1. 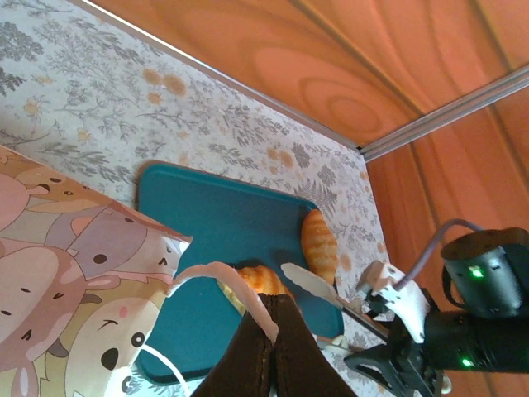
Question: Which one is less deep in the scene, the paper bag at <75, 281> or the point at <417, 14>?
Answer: Closer: the paper bag at <75, 281>

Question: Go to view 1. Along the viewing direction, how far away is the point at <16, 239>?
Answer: The depth is 14.6 centimeters.

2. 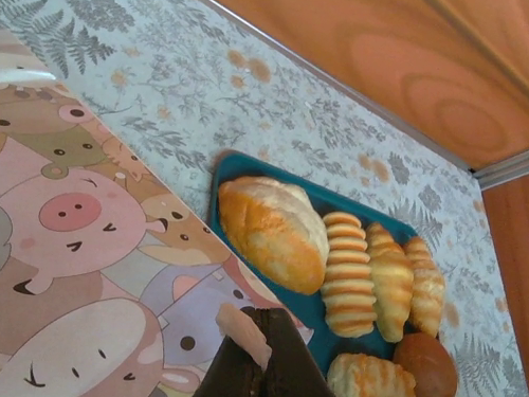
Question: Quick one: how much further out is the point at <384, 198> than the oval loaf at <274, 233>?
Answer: Just about 25.2 centimeters.

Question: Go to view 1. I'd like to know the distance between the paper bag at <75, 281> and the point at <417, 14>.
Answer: Around 68.2 centimeters, point to point.

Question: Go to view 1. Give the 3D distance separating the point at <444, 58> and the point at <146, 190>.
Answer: Straight line: 66.7 centimeters.

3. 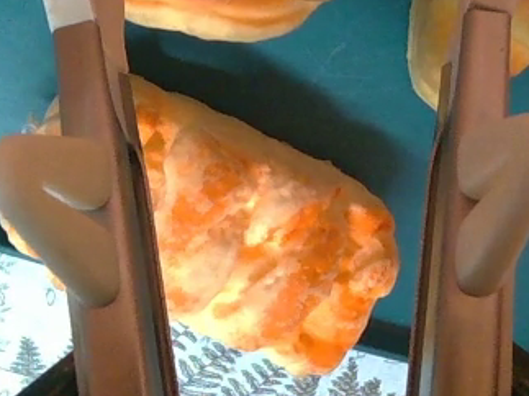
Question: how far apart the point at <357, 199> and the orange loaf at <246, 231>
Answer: I get 3.7 centimeters.

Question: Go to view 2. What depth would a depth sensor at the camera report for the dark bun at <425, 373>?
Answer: Estimated at 49.3 centimeters.

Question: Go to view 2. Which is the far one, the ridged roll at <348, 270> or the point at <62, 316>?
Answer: The ridged roll at <348, 270> is further away.

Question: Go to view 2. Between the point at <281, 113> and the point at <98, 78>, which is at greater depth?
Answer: The farther one is the point at <281, 113>.

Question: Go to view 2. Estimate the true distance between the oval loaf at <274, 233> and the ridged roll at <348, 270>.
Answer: They're about 12.2 centimeters apart.

